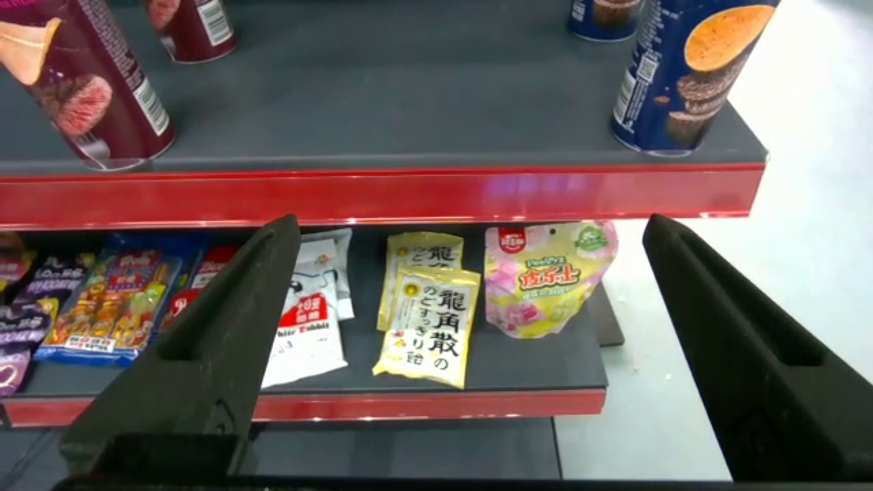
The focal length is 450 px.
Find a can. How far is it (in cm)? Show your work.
Location: (699, 36)
Endpoints: (637, 37), (730, 87)
Span in the image = sqrt((730 - 637)^2 + (87 - 37)^2) = 106 px
True span ≈ 6.6 cm
Distance = focal length * true span / span in the image = 450 * 6.6 / 106 = 28.0 cm
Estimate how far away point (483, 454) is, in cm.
95.9
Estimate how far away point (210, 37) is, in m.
0.414
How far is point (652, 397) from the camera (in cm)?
121.8
